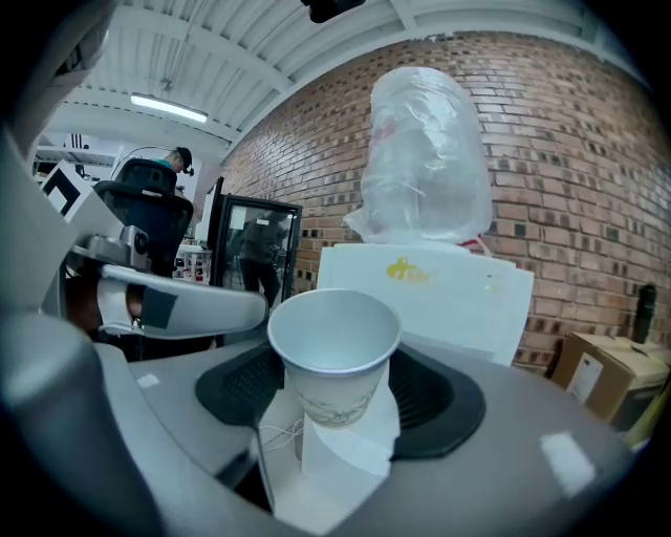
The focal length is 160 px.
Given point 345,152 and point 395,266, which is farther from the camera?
point 345,152

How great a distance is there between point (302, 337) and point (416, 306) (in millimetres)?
136

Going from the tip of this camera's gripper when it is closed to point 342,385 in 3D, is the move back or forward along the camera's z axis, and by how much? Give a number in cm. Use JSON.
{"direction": "back", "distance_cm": 4.6}

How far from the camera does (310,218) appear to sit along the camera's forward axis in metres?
0.853

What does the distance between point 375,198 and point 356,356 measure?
0.837 ft

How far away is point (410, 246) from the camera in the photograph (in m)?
0.178

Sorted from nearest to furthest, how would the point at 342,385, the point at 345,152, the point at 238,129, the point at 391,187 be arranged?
the point at 342,385, the point at 391,187, the point at 345,152, the point at 238,129

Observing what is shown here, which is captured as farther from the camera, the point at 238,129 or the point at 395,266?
the point at 238,129

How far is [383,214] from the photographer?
0.866 feet

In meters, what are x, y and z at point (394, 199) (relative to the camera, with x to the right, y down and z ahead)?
(0.096, -0.106, 0.241)

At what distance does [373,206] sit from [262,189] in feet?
4.217

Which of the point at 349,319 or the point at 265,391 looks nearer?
the point at 265,391

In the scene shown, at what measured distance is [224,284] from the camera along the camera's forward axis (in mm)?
654

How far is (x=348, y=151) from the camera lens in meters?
0.714

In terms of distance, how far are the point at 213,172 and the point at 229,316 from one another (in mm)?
4485

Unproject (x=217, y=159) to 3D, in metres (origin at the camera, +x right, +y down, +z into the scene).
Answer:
(-2.359, -2.081, 2.370)

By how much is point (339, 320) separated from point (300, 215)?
2.250 feet

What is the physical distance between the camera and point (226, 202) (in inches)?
23.88

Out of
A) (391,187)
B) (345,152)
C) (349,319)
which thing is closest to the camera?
(349,319)

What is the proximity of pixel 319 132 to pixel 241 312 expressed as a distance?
3.798ft

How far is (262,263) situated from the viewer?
0.707m

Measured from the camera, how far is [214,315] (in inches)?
2.80

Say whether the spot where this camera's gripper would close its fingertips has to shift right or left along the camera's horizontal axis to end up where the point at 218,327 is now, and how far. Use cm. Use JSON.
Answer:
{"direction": "left", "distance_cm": 5.8}

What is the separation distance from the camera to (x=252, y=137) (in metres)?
1.536

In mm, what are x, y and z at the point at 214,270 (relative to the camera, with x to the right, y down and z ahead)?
(-554, 25, 618)

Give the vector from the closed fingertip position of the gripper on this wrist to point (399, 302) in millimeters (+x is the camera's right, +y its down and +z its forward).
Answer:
(84, -7, 75)

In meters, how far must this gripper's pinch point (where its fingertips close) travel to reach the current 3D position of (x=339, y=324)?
0.017
